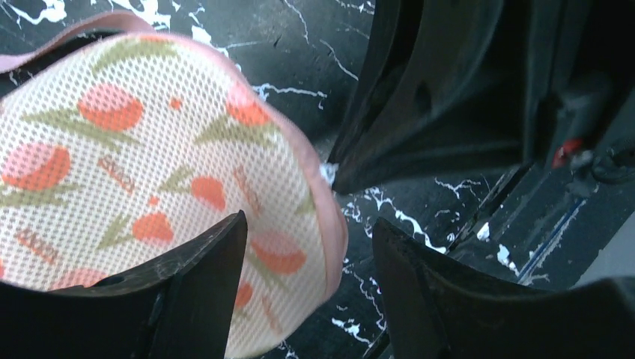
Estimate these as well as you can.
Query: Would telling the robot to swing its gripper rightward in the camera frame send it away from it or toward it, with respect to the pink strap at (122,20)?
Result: away from it
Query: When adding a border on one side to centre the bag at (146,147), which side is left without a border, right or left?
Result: right
